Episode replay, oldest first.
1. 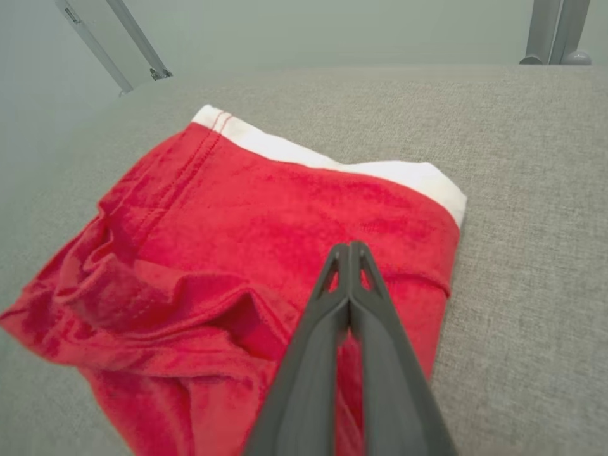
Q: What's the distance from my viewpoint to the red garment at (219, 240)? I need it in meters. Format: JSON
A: {"value_m": 0.152}
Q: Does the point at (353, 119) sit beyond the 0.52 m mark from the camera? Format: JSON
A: {"value": false}
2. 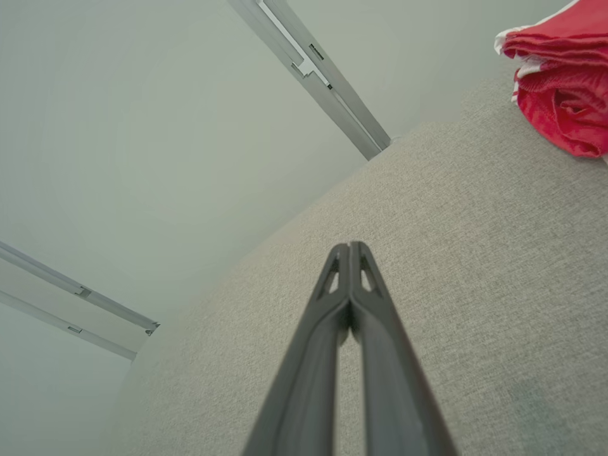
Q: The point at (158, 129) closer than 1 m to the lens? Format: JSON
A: {"value": true}
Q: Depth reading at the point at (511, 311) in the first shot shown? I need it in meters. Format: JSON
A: {"value_m": 0.126}
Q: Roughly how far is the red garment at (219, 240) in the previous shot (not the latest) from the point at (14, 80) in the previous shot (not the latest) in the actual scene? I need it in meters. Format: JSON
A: {"value_m": 0.899}
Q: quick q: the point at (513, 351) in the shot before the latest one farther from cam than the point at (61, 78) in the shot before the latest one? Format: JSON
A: {"value": false}
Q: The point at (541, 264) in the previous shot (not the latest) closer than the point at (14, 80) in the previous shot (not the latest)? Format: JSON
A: {"value": true}
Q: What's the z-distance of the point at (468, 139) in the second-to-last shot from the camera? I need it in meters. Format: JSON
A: {"value_m": 0.198}
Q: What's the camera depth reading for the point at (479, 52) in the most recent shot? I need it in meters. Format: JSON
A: {"value_m": 0.571}
